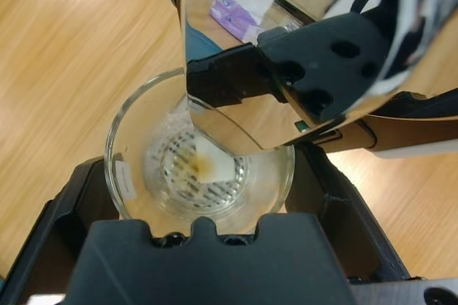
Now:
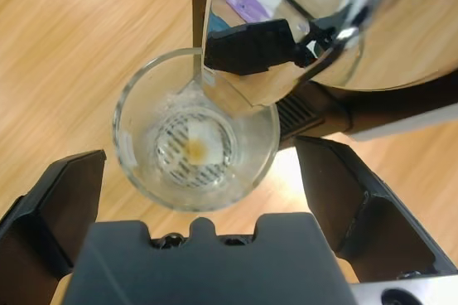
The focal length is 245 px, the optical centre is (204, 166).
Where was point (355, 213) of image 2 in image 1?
moved
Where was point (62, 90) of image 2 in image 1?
[58, 112]
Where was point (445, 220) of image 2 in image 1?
out of view
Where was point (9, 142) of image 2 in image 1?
[11, 170]
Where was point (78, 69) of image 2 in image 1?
[72, 88]
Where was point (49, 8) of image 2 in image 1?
[37, 28]
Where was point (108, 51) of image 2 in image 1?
[102, 67]
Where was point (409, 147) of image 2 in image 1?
hidden
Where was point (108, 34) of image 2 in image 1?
[99, 49]
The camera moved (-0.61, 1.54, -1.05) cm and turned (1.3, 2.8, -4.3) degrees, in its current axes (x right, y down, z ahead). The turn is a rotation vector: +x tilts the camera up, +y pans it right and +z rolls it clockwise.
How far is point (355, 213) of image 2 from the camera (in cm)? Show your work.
Same point in image 1: it moved, so can't triangulate
Depth ≈ 7.6 cm
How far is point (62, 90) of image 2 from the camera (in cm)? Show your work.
Same point in image 1: (58, 112)
Lens distortion: small
Without the rotation = (58, 112) rotated by (-1.3, -2.8, 4.3) degrees = (47, 105)
Shift in x = 47 − 62 = -15 px
Pixels from centre = 47 − 204 = -157 px
Depth = (focal length × move right − pixels from centre × move ahead) ÷ shift = (245 × (-0.61) − (-157) × (-1.05)) ÷ (-15) = (-149.45 − 164.85) ÷ (-15) = -314.3 ÷ (-15) = 21.0 cm
